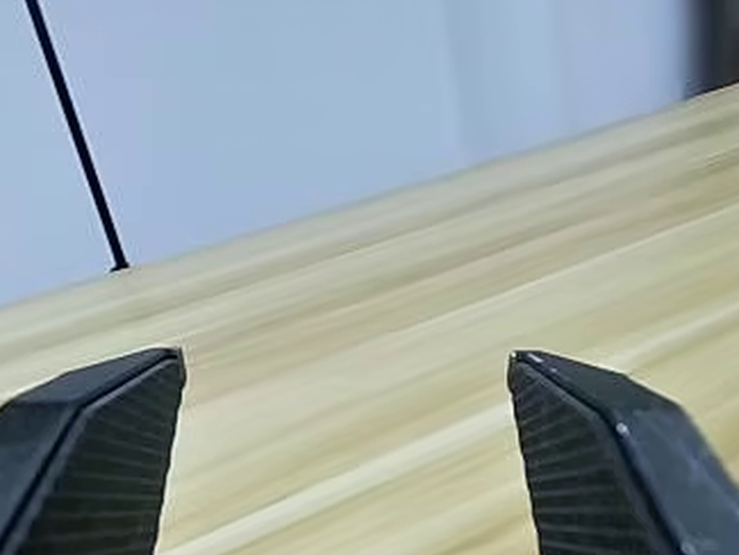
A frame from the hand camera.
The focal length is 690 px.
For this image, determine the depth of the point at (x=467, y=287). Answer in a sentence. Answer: Along the camera's viewing axis, the point at (x=467, y=287) is 51.3 centimeters out.
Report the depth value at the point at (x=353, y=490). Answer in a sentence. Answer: The image puts the point at (x=353, y=490) at a depth of 30.3 centimeters.
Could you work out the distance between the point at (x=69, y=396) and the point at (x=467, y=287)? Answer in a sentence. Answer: The vector from the point at (x=69, y=396) to the point at (x=467, y=287) has a length of 45.3 centimeters.
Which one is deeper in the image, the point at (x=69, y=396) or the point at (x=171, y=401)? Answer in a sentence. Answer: Between the point at (x=171, y=401) and the point at (x=69, y=396), the greater distance from the camera belongs to the point at (x=171, y=401).
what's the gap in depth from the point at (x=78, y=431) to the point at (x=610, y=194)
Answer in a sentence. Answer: The distance from the camera to the point at (x=610, y=194) minus the distance to the point at (x=78, y=431) comes out to 60.4 centimeters.
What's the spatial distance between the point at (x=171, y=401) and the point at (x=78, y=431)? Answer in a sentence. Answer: A straight line from the point at (x=171, y=401) to the point at (x=78, y=431) would be 3.0 centimeters long.
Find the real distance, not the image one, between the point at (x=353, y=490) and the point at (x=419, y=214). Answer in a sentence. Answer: The estimated distance from the point at (x=419, y=214) to the point at (x=353, y=490) is 49.1 centimeters.
